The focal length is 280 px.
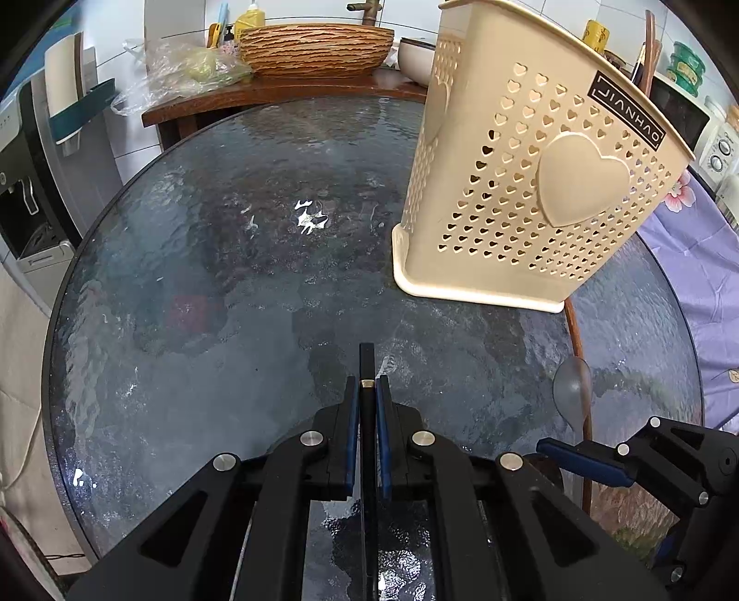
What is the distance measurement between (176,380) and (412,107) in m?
0.526

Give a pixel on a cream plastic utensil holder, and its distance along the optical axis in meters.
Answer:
[541, 185], 0.095 meters

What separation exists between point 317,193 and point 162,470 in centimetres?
21.9

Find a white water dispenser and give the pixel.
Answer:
(28, 185)

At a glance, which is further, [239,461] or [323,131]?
[323,131]

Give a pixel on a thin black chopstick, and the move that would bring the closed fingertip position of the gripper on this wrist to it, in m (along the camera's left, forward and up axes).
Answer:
[367, 365], offset (0.000, 0.003, 0.009)

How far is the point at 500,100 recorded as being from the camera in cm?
6.9

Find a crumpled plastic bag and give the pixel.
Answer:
(180, 70)

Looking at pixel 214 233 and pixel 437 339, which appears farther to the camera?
pixel 214 233

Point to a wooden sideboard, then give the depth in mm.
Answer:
[277,95], 430 mm

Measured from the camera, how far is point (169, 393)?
0.115 meters

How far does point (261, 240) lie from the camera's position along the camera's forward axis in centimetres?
17.8

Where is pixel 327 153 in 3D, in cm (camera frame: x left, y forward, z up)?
(4.3, 25.8, 16.3)

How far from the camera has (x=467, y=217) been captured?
118 mm

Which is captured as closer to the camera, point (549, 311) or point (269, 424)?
point (269, 424)

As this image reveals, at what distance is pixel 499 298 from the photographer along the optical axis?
169mm

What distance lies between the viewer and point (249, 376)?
129 mm

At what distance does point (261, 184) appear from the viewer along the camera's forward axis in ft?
0.704

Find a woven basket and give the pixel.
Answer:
[317, 49]

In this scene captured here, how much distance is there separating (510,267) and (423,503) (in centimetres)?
13.1

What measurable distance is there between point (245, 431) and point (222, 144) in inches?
12.21

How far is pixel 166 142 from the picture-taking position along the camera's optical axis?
19.15 inches

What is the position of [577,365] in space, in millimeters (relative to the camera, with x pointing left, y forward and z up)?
(-146, 156, -38)
